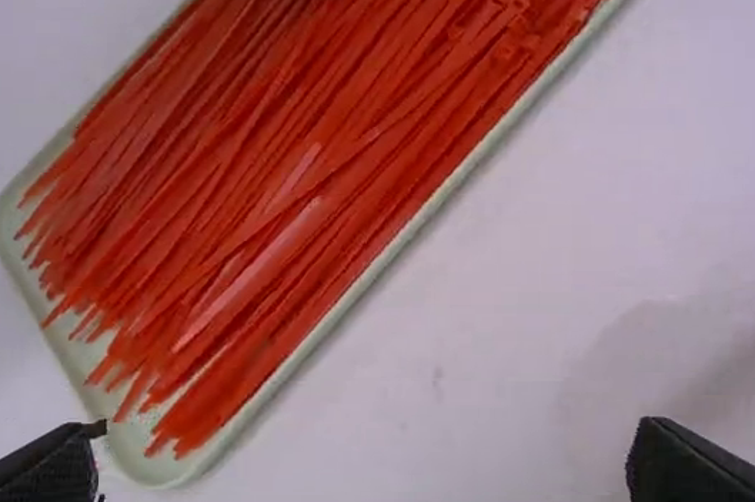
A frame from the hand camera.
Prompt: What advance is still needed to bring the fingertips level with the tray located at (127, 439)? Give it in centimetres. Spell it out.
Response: fourteen centimetres

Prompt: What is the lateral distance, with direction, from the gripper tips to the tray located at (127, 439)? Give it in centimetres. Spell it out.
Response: twelve centimetres left

